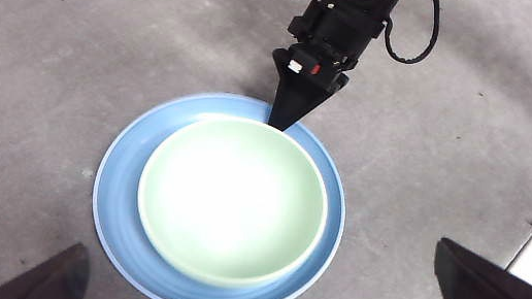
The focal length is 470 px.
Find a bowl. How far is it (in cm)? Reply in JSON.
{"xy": [232, 198], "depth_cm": 39.4}
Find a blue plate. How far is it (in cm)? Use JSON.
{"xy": [131, 254], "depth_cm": 35.5}
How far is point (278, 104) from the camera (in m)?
0.425
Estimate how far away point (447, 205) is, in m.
0.437
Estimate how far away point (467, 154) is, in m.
0.478
